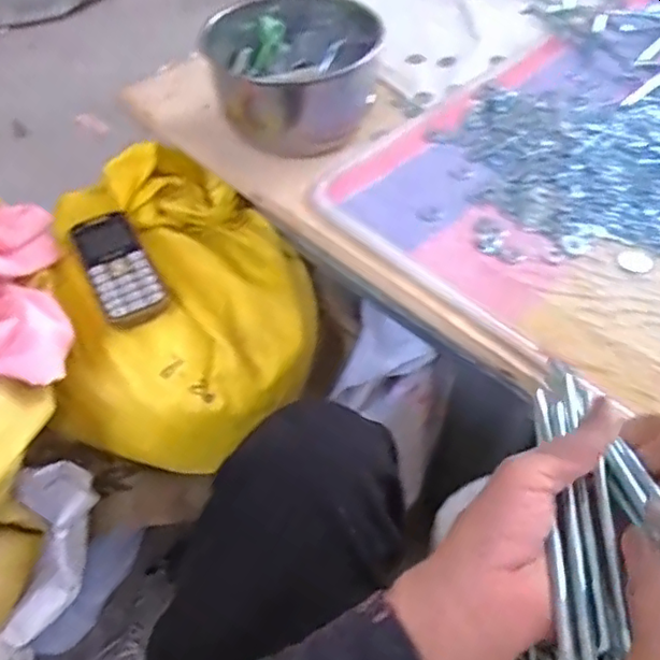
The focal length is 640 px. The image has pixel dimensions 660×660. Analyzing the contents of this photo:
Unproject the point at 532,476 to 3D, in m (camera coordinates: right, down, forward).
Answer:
(0.099, 0.071, 0.306)

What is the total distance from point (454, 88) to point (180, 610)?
0.57 m

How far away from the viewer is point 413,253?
1.713 ft

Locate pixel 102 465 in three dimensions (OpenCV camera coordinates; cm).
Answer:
(-21.5, 12.9, 60.7)

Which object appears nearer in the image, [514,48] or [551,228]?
[551,228]

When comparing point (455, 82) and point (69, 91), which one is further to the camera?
point (69, 91)

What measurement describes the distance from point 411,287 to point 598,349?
146 millimetres

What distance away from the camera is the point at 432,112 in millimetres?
661

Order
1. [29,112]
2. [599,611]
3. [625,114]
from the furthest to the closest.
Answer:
1. [29,112]
2. [625,114]
3. [599,611]

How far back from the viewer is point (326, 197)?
57.3 cm

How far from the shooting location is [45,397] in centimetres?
51.9

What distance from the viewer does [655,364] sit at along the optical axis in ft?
1.47

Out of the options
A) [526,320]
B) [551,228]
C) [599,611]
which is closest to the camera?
[599,611]

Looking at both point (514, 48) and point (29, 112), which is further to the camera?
point (29, 112)

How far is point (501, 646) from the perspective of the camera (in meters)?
0.29

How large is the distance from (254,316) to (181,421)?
121 millimetres

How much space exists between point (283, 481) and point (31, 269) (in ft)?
1.04

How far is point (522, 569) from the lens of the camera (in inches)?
11.68

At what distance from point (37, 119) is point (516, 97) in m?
1.40

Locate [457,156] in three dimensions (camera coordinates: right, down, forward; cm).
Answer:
(12.2, -16.5, 60.8)

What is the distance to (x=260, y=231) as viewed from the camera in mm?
678

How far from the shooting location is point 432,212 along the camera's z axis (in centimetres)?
55.6

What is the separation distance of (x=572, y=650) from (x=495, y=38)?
0.69m
